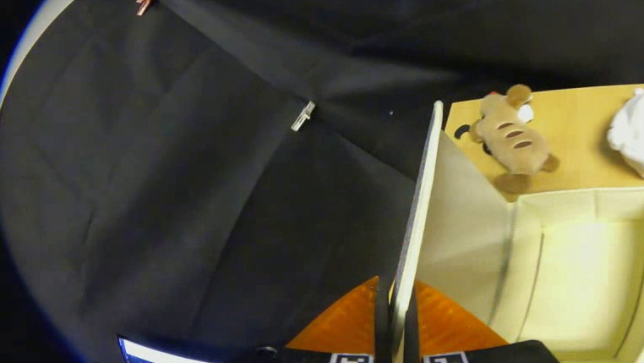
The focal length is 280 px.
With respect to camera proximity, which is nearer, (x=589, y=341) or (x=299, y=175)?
(x=589, y=341)

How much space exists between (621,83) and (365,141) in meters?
0.79

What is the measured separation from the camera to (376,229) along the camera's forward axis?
3.109 feet

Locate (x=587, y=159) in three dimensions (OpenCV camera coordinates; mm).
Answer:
(448, -38, 313)

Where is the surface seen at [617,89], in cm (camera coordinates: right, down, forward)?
(57.7, -21.7, 28.4)

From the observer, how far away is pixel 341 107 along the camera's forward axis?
842 millimetres

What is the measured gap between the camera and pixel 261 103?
2.584 feet

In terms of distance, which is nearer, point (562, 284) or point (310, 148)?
point (562, 284)

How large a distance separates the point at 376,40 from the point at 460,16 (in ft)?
0.73

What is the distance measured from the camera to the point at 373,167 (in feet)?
3.09

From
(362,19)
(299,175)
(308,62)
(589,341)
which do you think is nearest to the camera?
(589,341)

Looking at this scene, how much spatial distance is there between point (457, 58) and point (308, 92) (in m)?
0.45

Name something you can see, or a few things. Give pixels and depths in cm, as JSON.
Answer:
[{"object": "brown plush toy", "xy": [515, 140], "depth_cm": 40.1}, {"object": "wooden worktop", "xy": [586, 106], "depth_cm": 34.2}]

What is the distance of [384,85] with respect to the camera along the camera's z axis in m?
0.74

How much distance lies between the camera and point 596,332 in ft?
0.58

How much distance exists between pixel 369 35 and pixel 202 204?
65.8 cm

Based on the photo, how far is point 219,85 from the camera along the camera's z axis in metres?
0.73

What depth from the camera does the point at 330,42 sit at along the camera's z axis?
65.3 centimetres
